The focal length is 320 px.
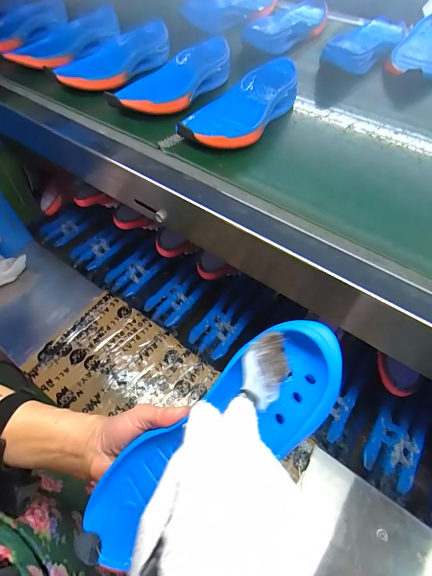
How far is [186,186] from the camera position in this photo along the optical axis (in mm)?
396

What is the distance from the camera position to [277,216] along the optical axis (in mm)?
368

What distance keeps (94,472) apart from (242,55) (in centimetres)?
74.0

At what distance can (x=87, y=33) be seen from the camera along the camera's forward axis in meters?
0.584

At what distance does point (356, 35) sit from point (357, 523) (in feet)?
2.880

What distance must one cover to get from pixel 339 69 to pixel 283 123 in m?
0.189

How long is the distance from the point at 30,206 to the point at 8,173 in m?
0.173

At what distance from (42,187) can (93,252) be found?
0.263m

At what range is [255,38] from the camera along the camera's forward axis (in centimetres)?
61.7

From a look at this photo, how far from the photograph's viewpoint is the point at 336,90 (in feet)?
1.809

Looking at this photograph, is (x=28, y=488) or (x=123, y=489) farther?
(x=28, y=488)

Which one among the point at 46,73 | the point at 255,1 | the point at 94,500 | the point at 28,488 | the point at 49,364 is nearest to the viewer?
the point at 94,500

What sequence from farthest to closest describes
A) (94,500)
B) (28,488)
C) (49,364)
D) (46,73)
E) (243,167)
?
(49,364)
(46,73)
(243,167)
(28,488)
(94,500)

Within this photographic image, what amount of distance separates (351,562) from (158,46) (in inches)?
35.35

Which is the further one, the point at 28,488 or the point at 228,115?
the point at 228,115

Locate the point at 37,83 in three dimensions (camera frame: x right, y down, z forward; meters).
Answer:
(-0.304, -0.348, 0.537)

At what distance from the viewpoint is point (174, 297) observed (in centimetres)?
77.3

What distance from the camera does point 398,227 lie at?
0.366 metres

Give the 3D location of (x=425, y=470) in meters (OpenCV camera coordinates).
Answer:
(0.626, 0.547, 0.945)

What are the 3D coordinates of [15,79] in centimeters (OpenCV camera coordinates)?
(-35.4, -36.8, 55.8)

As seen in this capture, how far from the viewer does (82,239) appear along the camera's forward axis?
88.1 centimetres

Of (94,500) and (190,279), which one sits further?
(190,279)

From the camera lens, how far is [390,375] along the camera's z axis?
21.89 inches
